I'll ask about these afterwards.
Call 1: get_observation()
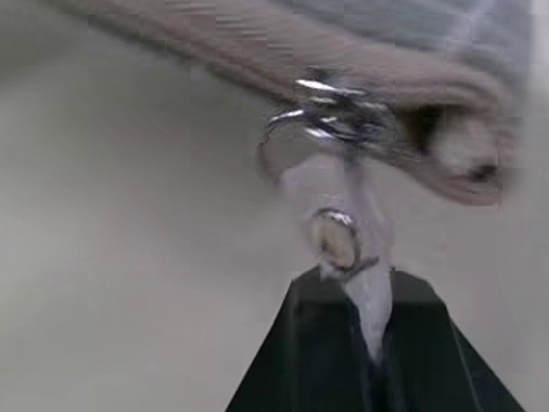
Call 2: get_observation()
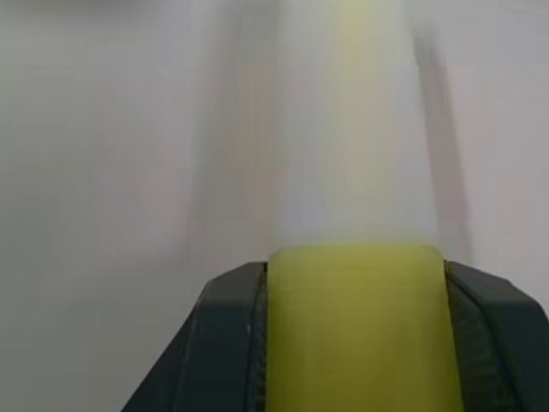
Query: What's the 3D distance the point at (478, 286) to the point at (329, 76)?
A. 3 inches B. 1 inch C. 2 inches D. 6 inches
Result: C.
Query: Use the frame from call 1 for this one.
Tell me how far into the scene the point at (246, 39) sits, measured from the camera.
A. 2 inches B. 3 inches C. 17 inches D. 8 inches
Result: B.
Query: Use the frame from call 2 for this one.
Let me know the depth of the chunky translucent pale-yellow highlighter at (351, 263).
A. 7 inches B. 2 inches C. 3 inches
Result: C.
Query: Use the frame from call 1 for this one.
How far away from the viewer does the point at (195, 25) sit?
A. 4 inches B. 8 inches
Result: A.
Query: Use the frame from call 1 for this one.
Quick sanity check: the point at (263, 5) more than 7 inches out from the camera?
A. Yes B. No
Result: B.
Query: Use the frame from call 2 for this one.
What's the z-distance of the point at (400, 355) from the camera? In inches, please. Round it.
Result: 3 inches
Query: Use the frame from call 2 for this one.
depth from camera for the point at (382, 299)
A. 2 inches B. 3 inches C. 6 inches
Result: B.
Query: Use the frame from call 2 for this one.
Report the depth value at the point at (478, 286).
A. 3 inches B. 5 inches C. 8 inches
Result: A.
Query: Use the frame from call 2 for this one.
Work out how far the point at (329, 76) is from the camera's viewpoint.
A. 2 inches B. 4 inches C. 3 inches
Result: B.
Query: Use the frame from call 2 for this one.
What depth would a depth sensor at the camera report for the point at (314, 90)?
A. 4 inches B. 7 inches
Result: A.
